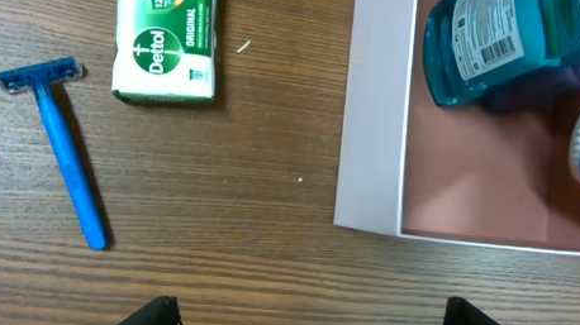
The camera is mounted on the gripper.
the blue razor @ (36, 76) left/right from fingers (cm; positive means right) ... -15.7
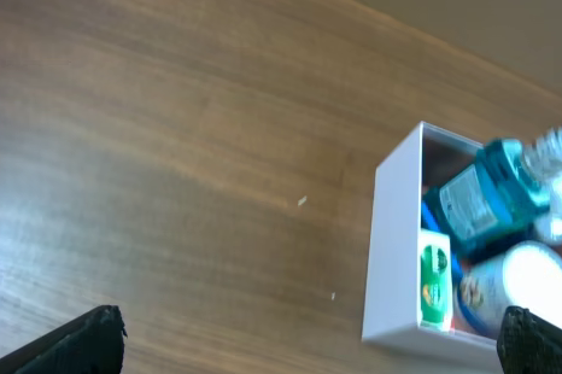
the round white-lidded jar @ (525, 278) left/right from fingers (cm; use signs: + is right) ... +18.8
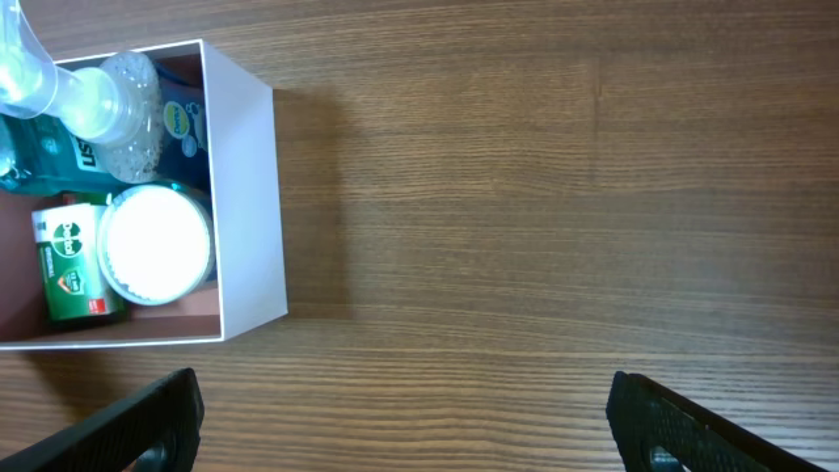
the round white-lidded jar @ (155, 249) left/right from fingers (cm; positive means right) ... -17.6
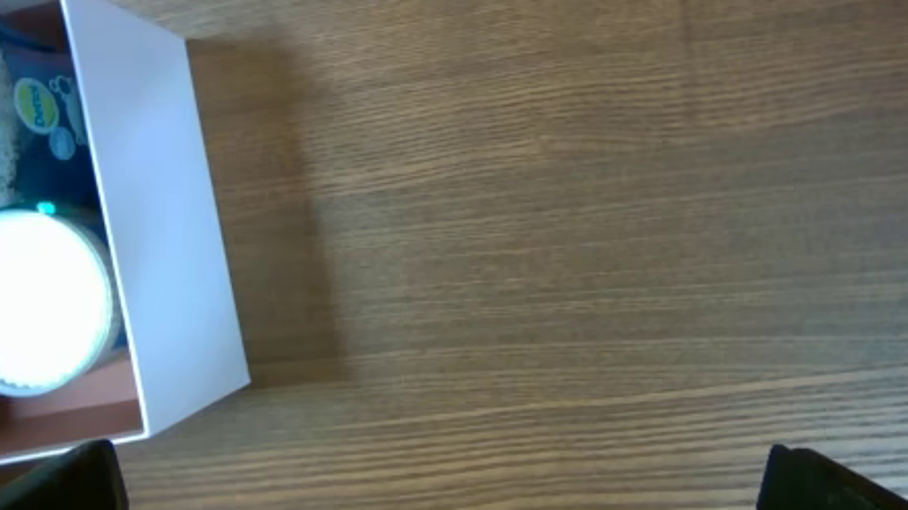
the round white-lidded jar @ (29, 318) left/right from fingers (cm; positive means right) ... -18.6
